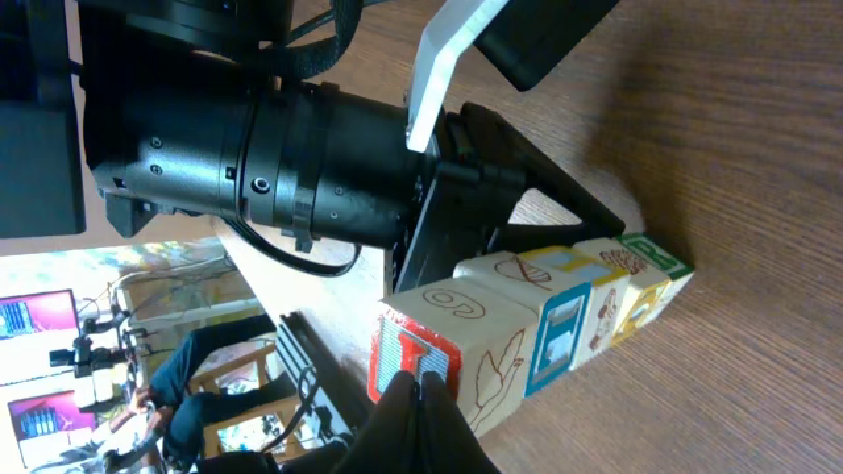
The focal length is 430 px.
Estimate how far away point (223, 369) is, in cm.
173.2
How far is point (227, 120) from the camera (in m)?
0.14
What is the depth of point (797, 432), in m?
0.17
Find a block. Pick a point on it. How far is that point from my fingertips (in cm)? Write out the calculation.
Where the fingertips would meet: at (416, 392), depth ≈ 9.5 cm
Block: at (551, 291), depth ≈ 12.0 cm
Forward = object depth - fingertip depth = 12.0 - 9.5 = 2.5 cm
Right of the fingertips ≈ 3.8 cm
Down from the fingertips ≈ -1.9 cm
Distance = sqrt(forward^2 + right^2 + down^2) = sqrt(2.5^2 + 3.8^2 + (-1.9)^2) = 4.9 cm
